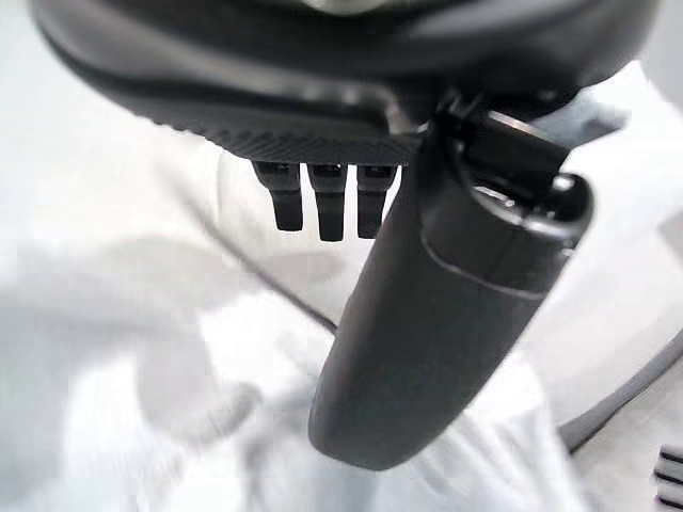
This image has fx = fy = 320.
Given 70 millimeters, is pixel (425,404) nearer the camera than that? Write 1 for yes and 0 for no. 0
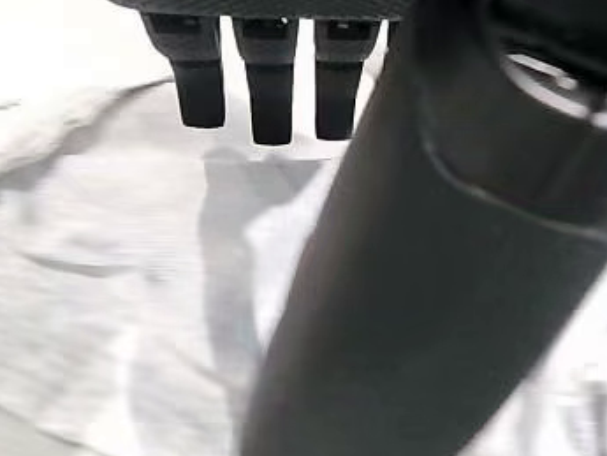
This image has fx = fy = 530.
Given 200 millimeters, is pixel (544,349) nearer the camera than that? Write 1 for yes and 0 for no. 1
